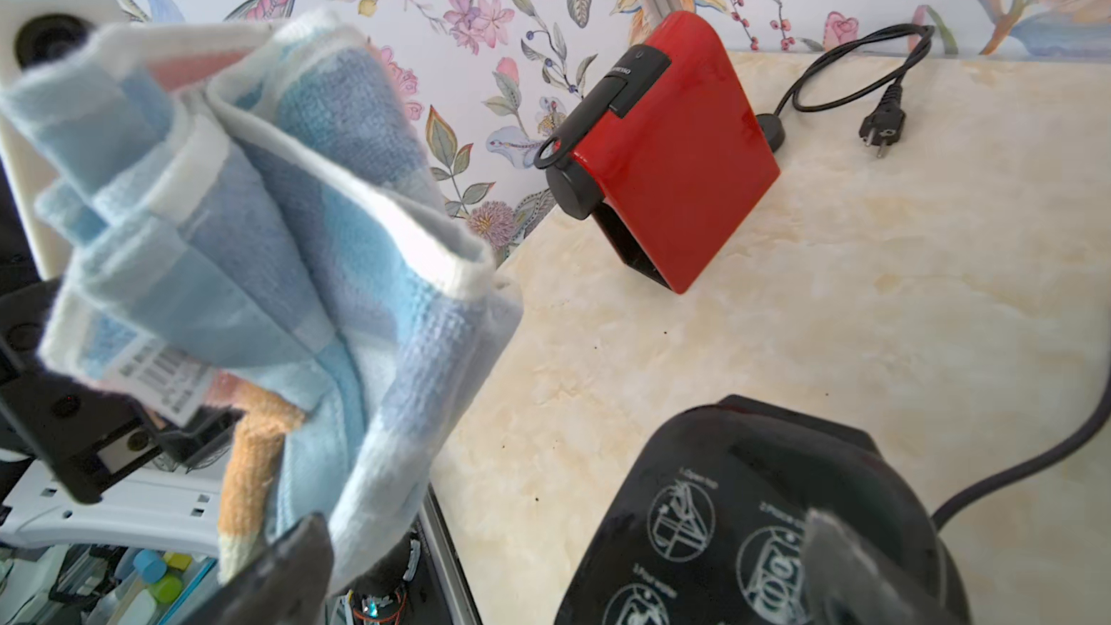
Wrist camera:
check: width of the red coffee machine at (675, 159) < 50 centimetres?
yep
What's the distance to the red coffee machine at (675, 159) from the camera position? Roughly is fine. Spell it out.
forty-seven centimetres
